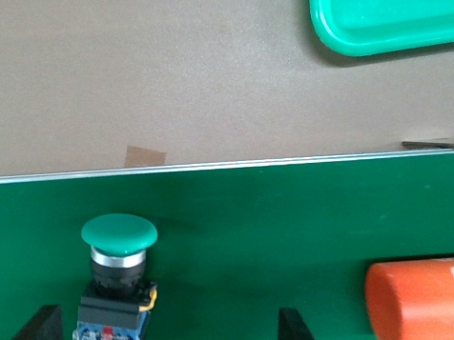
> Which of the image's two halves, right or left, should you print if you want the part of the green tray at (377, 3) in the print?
right
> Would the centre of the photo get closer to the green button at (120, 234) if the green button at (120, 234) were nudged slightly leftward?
no
